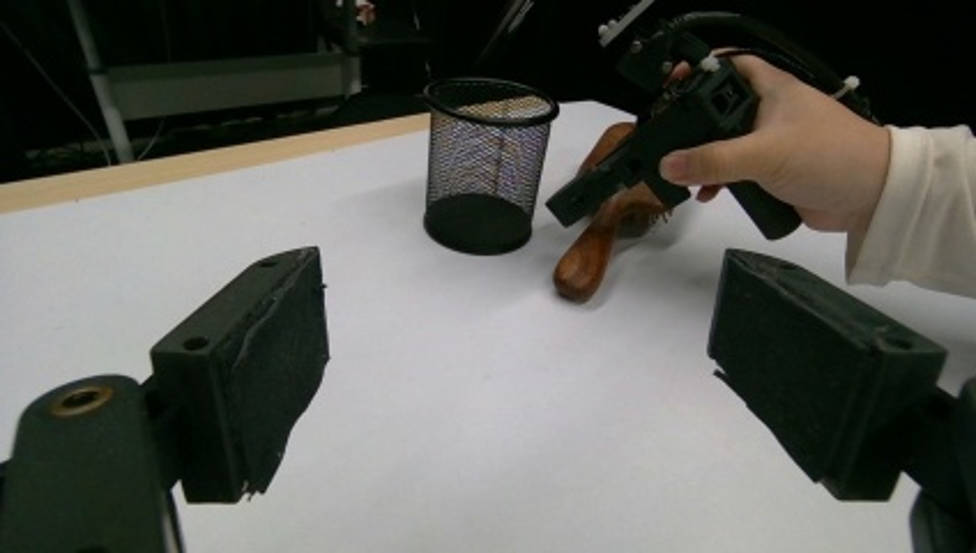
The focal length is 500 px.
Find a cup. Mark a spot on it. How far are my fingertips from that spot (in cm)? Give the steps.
Where the fingertips would meet: at (532, 285), depth ≈ 11.2 cm
Cup: at (466, 190), depth ≈ 32.8 cm
Forward = object depth - fingertip depth = 32.8 - 11.2 = 21.6 cm
Right of the fingertips ≈ -2.4 cm
Down from the fingertips ≈ -5.9 cm
Straight-line distance = √(forward² + right² + down²) = √(21.6² + (-2.4)² + (-5.9)²) = 22.5 cm
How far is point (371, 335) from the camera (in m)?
0.28
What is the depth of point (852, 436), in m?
0.07
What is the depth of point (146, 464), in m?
0.05
